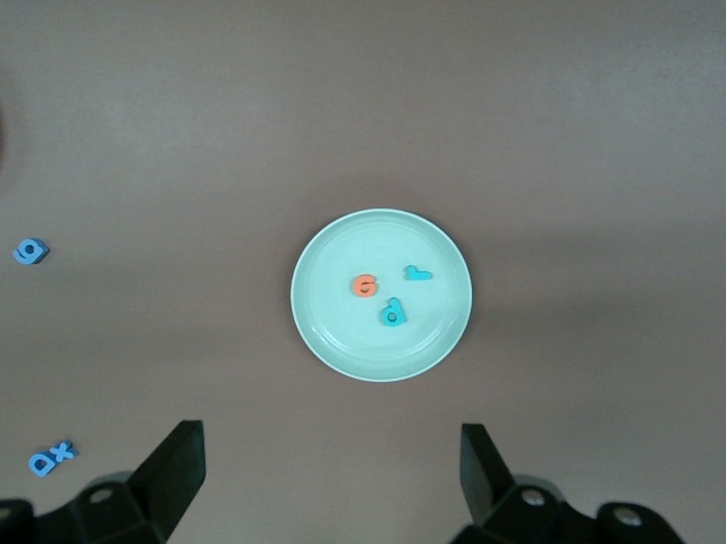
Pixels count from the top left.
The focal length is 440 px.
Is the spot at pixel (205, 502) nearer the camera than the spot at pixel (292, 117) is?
No
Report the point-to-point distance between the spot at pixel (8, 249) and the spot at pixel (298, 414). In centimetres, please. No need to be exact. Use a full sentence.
The vector from the spot at pixel (8, 249) to the spot at pixel (298, 414) has a length of 39 cm.
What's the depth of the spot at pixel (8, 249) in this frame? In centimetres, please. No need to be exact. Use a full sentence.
The estimated depth of the spot at pixel (8, 249) from the camera is 50 cm.
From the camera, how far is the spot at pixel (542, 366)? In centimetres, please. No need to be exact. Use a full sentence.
The spot at pixel (542, 366) has a depth from the camera of 52 cm.
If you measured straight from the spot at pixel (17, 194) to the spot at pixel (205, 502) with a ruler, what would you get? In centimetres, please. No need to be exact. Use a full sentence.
Measured in 3D, the distance from the spot at pixel (17, 194) to the spot at pixel (205, 502) is 44 cm.
